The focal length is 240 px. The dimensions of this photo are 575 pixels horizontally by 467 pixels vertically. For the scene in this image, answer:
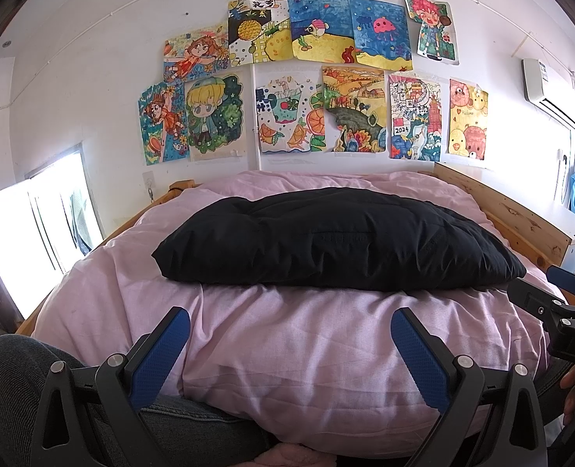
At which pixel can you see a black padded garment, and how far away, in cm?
(338, 242), 23.9 cm

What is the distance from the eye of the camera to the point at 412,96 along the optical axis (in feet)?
2.545

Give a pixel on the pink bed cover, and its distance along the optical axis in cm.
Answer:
(307, 351), 20.5 cm

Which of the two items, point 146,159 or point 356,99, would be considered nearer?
point 356,99

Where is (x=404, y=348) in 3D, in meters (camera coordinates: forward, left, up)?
(0.090, -0.053, -0.052)

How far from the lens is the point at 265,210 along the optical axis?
1.070 feet

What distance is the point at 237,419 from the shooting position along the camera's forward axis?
0.196 metres

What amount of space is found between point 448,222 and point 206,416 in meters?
0.359

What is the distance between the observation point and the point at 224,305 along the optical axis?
0.808 ft

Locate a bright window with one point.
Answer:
(34, 242)

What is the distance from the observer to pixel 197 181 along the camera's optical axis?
97.4 cm

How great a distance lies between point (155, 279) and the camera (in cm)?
26.4

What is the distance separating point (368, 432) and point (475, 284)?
237mm

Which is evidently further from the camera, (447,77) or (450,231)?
(447,77)

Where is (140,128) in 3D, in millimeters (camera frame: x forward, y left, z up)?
(865, 677, 489)

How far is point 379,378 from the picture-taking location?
0.586 ft

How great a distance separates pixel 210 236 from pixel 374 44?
3.219 feet

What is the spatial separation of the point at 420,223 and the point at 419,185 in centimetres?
54.2

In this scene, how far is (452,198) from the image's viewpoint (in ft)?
1.886

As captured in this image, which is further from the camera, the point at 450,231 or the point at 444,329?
the point at 450,231
